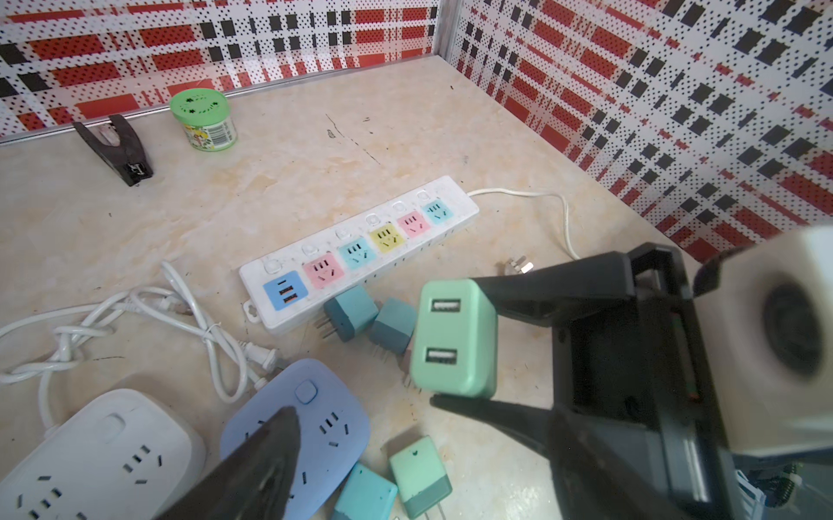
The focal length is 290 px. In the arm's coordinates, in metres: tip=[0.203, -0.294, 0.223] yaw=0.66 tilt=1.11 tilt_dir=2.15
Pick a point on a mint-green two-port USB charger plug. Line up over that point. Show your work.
Mint-green two-port USB charger plug: pixel (454, 337)
Going straight down, the gripper lands at: (380, 468)
Error right in the image ≈ 0.012 m
Error up in the image ≈ 0.026 m
Image right, in the arm's axes = (cos(yaw), sin(yaw)) = (cos(0.66), sin(0.66)) = (0.790, 0.613)
Image up, in the arm's axes = (-sin(yaw), cos(yaw)) = (-0.613, 0.790)
Move = error right · image right + error up · image up = 0.012 · (0.790, 0.613) + 0.026 · (-0.613, 0.790) = (-0.006, 0.028) m
New position = tip + move = (0.203, -0.294) + (-0.006, 0.028) = (0.197, -0.266) m
Distance to move = √((-0.006)² + 0.028²) = 0.029 m
Lined up already (within 0.02 m)? 0.029 ≥ 0.02, so no
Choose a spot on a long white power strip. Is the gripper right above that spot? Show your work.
Long white power strip: pixel (343, 234)
Going straight down, the gripper lands at: (380, 468)
Error right in the image ≈ -0.063 m
Error up in the image ≈ 0.215 m
Image right, in the arm's axes = (cos(yaw), sin(yaw)) = (cos(0.66), sin(0.66)) = (0.790, 0.613)
Image up, in the arm's axes = (-sin(yaw), cos(yaw)) = (-0.613, 0.790)
Move = error right · image right + error up · image up = -0.063 · (0.790, 0.613) + 0.215 · (-0.613, 0.790) = (-0.182, 0.131) m
New position = tip + move = (0.203, -0.294) + (-0.182, 0.131) = (0.021, -0.163) m
Distance to move = √((-0.182)² + 0.131²) = 0.224 m
Lined up (within 0.02 m)? 0.224 ≥ 0.02, so no
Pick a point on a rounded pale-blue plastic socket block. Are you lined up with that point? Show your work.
Rounded pale-blue plastic socket block: pixel (316, 418)
Going straight down, the gripper lands at: (380, 468)
Error right in the image ≈ -0.059 m
Error up in the image ≈ 0.030 m
Image right, in the arm's axes = (cos(yaw), sin(yaw)) = (cos(0.66), sin(0.66)) = (0.790, 0.613)
Image up, in the arm's axes = (-sin(yaw), cos(yaw)) = (-0.613, 0.790)
Move = error right · image right + error up · image up = -0.059 · (0.790, 0.613) + 0.030 · (-0.613, 0.790) = (-0.065, -0.012) m
New position = tip + move = (0.203, -0.294) + (-0.065, -0.012) = (0.138, -0.306) m
Distance to move = √((-0.065)² + (-0.012)²) = 0.066 m
Lined up (within 0.02 m)? 0.066 ≥ 0.02, so no
